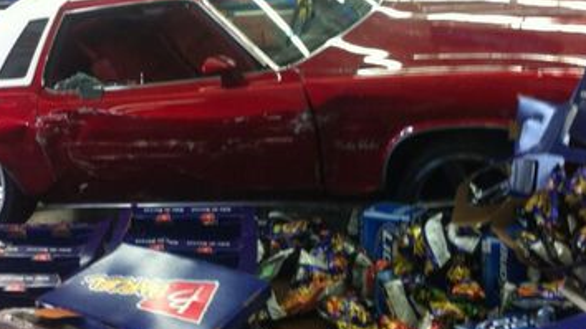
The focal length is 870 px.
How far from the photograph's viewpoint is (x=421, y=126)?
373cm

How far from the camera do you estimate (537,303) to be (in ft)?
9.74

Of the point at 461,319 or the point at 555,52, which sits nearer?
the point at 461,319

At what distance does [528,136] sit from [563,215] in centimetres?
37

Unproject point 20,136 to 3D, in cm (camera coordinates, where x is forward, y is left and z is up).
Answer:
(442, 137, 14)

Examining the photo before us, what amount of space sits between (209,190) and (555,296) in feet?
6.06

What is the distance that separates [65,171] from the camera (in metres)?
4.41

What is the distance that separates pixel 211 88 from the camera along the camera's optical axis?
161 inches

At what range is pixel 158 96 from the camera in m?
4.18

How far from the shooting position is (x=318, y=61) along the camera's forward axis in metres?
4.02

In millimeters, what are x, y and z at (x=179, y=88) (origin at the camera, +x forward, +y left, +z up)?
(4170, 541, 364)

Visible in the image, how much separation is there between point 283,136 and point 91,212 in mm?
1823

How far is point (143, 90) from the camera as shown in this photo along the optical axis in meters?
4.23

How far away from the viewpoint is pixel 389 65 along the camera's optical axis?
3.88 m

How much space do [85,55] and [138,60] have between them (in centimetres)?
30

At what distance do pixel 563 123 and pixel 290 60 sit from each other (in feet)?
4.42

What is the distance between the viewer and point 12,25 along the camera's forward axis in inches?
182

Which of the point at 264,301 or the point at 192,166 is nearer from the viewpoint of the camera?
the point at 264,301

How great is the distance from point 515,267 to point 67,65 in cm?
247

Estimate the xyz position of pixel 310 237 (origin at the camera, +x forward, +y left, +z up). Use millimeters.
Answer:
(4032, -80, -334)

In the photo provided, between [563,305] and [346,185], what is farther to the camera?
[346,185]
